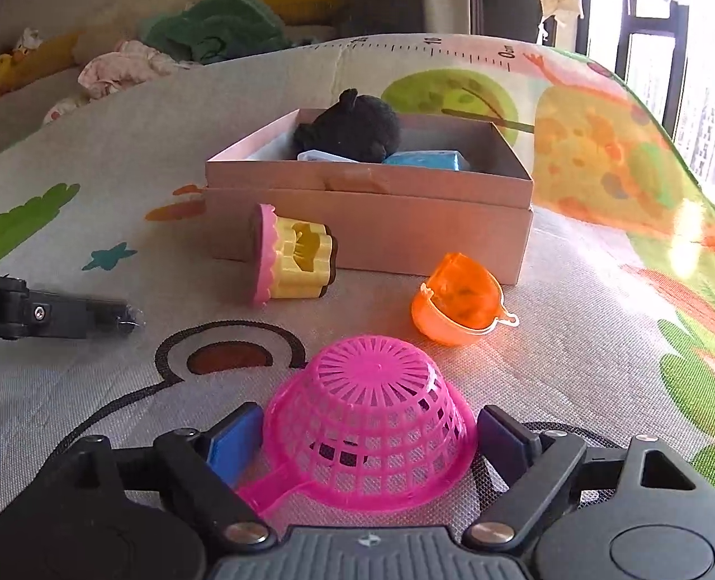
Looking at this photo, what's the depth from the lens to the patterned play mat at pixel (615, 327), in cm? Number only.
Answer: 21
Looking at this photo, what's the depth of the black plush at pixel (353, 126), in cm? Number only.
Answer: 33
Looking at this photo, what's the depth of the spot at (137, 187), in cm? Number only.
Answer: 42
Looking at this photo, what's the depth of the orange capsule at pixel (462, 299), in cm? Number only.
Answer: 22
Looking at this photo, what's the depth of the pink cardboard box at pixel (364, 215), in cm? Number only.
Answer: 24
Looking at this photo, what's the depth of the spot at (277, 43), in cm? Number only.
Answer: 87
